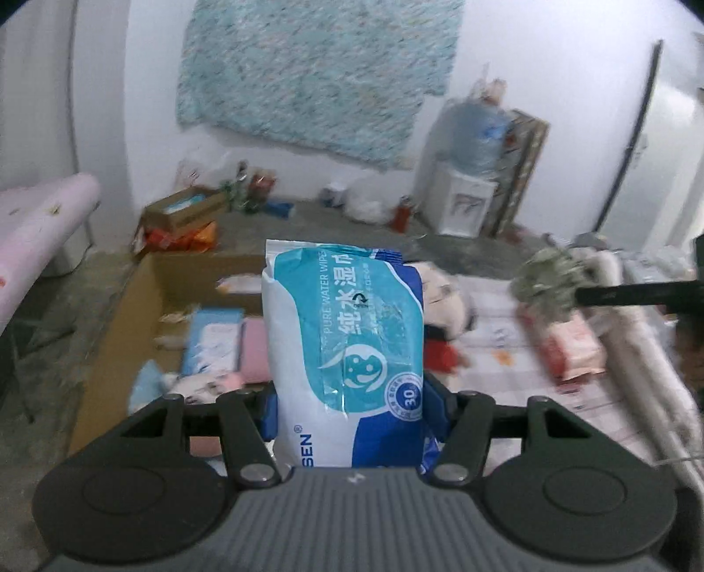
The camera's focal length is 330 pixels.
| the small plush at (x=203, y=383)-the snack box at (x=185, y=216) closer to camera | small plush |
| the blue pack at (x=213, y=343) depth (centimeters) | 38.8 |
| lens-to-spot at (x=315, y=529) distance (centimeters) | 4.5 |
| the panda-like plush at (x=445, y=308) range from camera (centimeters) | 38.6 |
